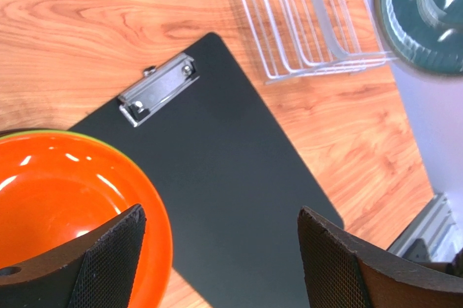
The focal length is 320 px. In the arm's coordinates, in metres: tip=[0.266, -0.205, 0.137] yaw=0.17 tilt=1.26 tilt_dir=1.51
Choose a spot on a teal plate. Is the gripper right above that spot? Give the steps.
Teal plate: at (453, 34)
Going straight down, the gripper lands at: (122, 237)
Error right in the picture ≈ 0.162 m
Error up in the picture ≈ 0.144 m
Picture right, in the arm's axes = (cos(yaw), sin(yaw)) = (cos(0.17), sin(0.17)) = (0.986, 0.169)
Picture up, in the arm's axes = (-sin(yaw), cos(yaw)) = (-0.169, 0.986)
Move = error right × picture right + error up × picture up = 0.162 × (0.986, 0.169) + 0.144 × (-0.169, 0.986) = (0.135, 0.169) m
Goal = tip + move = (0.266, -0.205) + (0.135, 0.169) = (0.401, -0.036) m
Length of the move = √(0.135² + 0.169²) = 0.216 m
Lined up (within 0.02 m)? 0.216 ≥ 0.02, so no
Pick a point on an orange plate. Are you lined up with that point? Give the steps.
Orange plate: at (43, 183)
Going straight down, the gripper lands at: (122, 237)
Error right in the picture ≈ -0.062 m
Error up in the picture ≈ 0.029 m
Picture right, in the arm's axes = (cos(yaw), sin(yaw)) = (cos(0.17), sin(0.17)) = (0.986, 0.169)
Picture up, in the arm's axes = (-sin(yaw), cos(yaw)) = (-0.169, 0.986)
Move = error right × picture right + error up × picture up = -0.062 × (0.986, 0.169) + 0.029 × (-0.169, 0.986) = (-0.066, 0.018) m
Goal = tip + move = (0.266, -0.205) + (-0.066, 0.018) = (0.200, -0.187) m
Length of the move = √((-0.066)² + 0.018²) = 0.068 m
Lined up (within 0.02 m)? 0.068 ≥ 0.02, so no
